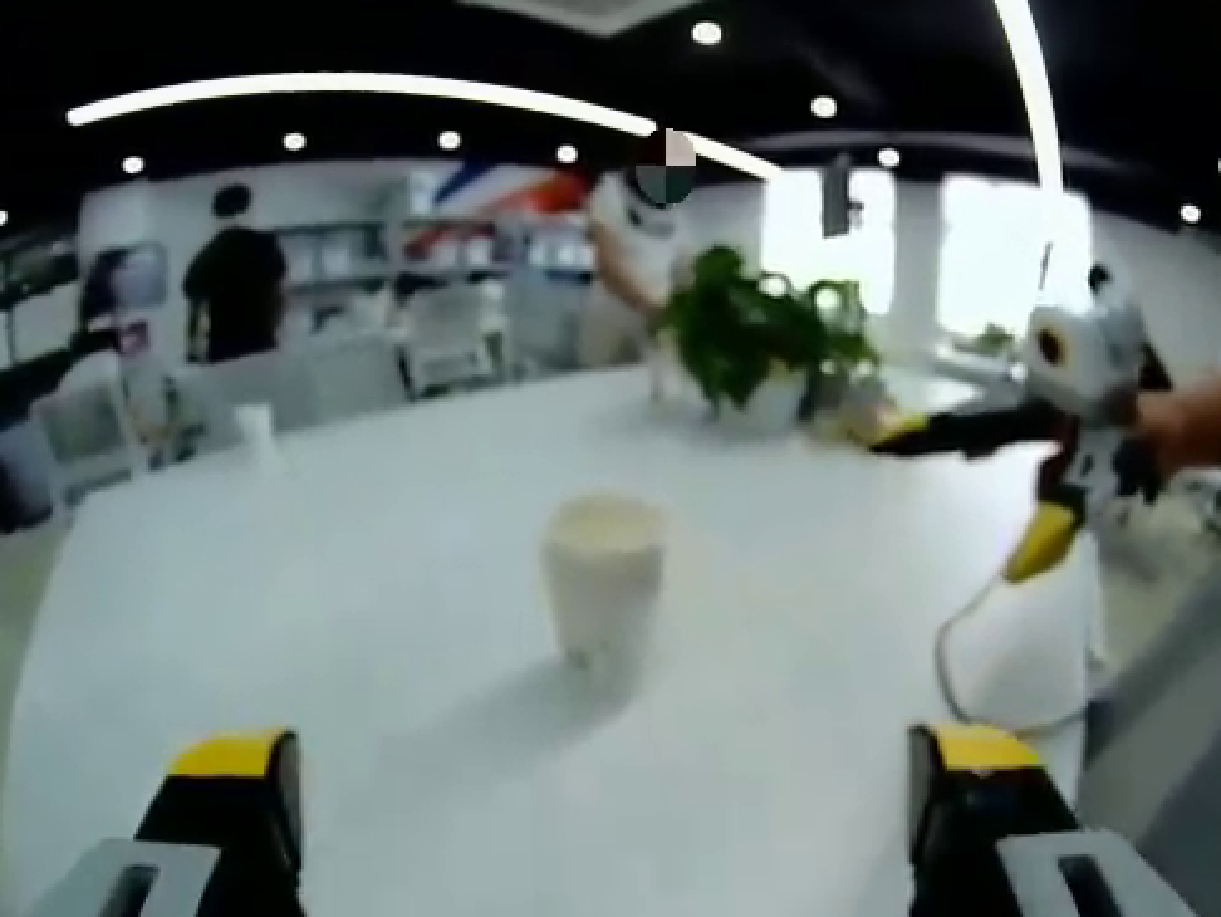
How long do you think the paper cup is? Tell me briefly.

It measures roughly 10.2 centimeters.

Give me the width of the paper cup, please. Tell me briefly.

Approximately 6.5 centimeters.

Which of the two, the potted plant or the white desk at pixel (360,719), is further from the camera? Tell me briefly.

The potted plant sits farther back.

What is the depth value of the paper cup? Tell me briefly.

Roughly 28.1 centimeters.

